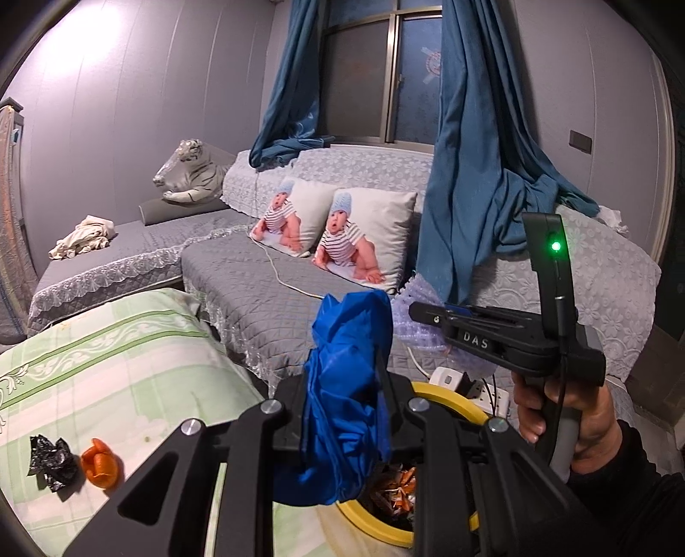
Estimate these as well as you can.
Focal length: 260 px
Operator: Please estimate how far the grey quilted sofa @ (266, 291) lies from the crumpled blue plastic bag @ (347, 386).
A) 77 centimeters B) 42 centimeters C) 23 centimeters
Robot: A
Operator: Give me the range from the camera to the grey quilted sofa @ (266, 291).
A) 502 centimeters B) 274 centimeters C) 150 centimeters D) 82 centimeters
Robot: D
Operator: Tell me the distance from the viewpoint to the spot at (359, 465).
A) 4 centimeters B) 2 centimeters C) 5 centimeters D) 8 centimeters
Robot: D
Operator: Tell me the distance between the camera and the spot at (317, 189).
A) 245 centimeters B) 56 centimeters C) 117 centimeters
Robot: C
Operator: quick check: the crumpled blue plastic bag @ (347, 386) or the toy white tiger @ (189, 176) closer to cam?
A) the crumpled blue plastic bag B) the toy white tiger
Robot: A
